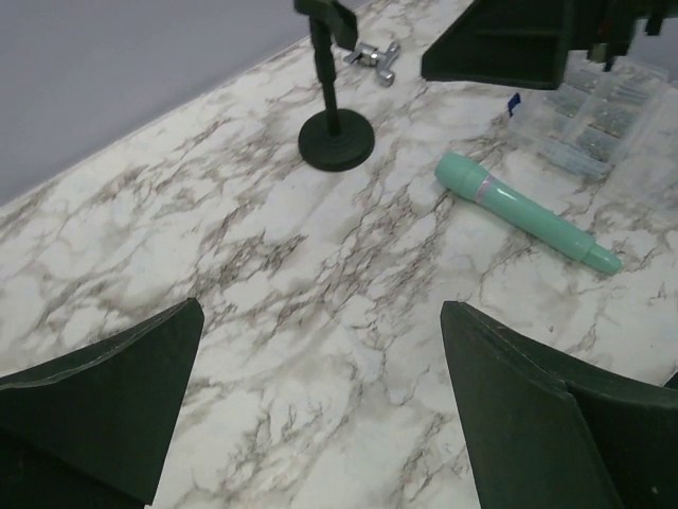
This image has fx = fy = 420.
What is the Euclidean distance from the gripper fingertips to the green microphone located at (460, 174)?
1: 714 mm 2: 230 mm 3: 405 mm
3
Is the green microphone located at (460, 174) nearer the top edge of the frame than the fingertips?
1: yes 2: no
1
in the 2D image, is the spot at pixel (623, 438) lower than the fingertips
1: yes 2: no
1
